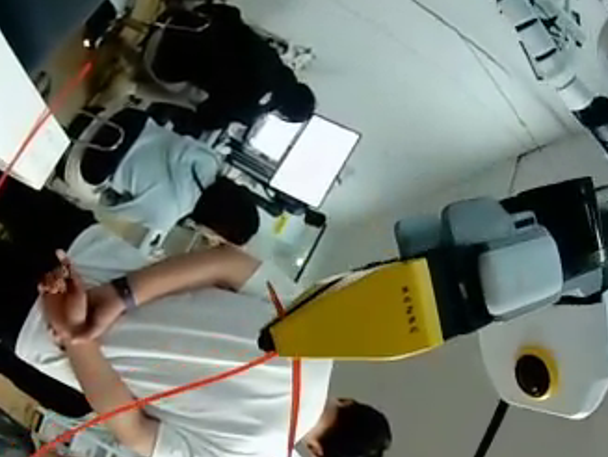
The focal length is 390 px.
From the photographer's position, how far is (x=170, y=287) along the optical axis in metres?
0.736

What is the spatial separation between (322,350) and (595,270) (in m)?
0.115

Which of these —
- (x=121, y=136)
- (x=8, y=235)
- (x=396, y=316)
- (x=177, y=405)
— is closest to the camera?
(x=396, y=316)

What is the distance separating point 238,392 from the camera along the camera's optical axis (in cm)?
70.2

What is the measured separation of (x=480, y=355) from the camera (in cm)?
206.5

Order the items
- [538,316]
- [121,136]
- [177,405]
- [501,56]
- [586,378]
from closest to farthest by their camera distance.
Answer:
[586,378]
[538,316]
[177,405]
[121,136]
[501,56]

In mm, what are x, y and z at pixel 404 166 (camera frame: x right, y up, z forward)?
(1018, 659, 3902)

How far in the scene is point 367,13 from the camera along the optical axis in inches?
94.46

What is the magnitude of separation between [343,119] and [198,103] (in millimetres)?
2180

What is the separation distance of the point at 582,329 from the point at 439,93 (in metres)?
3.002

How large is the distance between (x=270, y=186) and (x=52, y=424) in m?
3.196

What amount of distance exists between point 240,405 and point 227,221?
0.724 metres

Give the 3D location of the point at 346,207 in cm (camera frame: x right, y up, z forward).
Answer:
(58.2, 29.9, 535.3)

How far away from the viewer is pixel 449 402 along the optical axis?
2052 mm

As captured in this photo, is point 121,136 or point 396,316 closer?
point 396,316

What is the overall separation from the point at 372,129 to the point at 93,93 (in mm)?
2533

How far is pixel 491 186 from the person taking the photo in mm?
3057

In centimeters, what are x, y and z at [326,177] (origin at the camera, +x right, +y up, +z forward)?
(14.2, 33.0, 250.1)

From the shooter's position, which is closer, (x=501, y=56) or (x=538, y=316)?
(x=538, y=316)

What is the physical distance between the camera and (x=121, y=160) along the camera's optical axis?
1138mm

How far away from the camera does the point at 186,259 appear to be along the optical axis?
2.543 feet

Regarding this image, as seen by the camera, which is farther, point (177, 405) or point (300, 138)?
point (300, 138)

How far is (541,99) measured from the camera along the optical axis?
224.1 centimetres
